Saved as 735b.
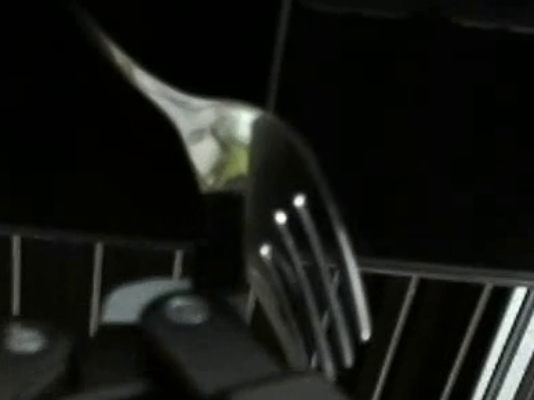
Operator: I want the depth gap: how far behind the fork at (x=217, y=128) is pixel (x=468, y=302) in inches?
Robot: 6.6 in
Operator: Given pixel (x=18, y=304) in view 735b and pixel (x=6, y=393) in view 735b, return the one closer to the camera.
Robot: pixel (x=6, y=393) in view 735b
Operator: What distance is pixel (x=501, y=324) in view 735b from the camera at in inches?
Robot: 13.6 in
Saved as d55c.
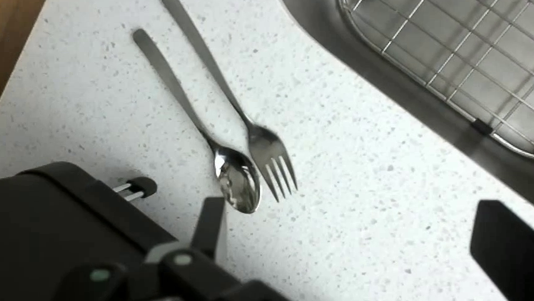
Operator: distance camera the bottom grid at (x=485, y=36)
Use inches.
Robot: 19.6 in
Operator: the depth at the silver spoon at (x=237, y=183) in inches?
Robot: 13.9 in
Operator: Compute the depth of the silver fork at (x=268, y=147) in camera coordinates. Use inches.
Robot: 13.4 in
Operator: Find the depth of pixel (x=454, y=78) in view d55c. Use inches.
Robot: 20.1 in
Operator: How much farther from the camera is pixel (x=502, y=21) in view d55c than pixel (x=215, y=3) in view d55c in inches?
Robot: 6.2 in
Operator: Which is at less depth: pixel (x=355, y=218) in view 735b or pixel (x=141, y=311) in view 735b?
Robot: pixel (x=141, y=311) in view 735b
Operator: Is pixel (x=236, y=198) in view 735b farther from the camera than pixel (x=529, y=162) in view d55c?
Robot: no
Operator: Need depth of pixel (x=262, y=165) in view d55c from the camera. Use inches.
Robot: 13.5 in
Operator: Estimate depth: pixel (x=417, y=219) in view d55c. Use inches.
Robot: 12.7 in
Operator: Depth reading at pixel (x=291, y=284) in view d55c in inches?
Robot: 14.0 in
